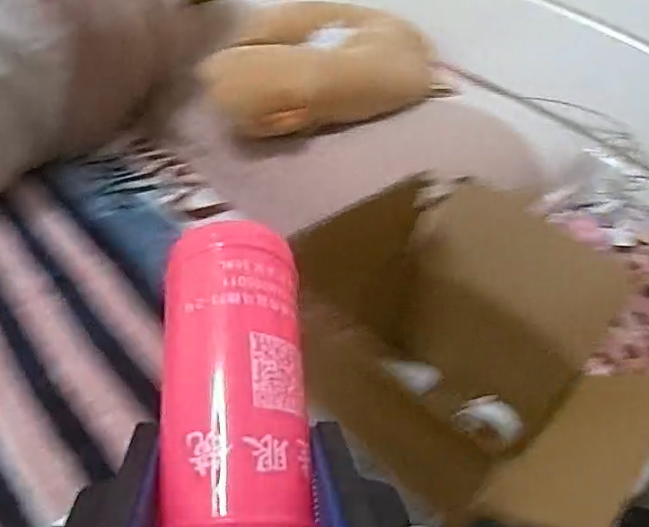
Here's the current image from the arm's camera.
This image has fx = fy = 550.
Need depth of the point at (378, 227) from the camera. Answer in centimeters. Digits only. 34
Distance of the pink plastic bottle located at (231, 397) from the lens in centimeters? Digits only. 10
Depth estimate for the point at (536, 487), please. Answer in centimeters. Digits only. 24
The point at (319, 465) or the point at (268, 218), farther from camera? point at (268, 218)
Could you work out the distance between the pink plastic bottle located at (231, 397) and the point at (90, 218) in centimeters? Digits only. 53
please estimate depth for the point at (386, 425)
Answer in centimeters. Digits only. 26
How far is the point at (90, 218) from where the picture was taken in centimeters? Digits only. 57
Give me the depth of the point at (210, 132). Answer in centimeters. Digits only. 66
